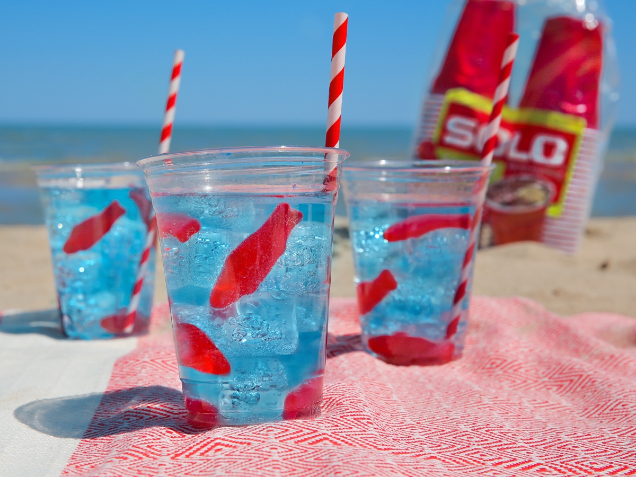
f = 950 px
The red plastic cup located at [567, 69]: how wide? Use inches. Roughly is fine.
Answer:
3
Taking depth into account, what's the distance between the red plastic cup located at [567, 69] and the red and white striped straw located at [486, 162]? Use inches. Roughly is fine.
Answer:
14
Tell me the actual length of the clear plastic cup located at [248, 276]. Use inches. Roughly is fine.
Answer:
5
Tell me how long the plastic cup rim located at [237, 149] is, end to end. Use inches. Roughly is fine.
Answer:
4
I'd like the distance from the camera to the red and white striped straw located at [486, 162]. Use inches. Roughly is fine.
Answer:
22
